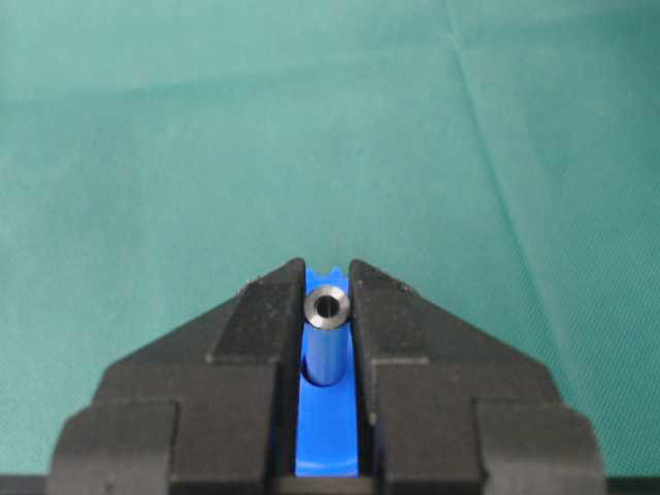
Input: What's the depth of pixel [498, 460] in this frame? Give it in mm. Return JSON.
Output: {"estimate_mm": 77}
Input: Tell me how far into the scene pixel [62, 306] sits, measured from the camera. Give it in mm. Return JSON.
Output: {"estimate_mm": 259}
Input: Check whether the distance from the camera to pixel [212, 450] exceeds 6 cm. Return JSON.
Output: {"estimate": true}
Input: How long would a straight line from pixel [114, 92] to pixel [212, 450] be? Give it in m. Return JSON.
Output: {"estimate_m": 0.264}
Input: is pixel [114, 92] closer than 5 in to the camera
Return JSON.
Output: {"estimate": false}
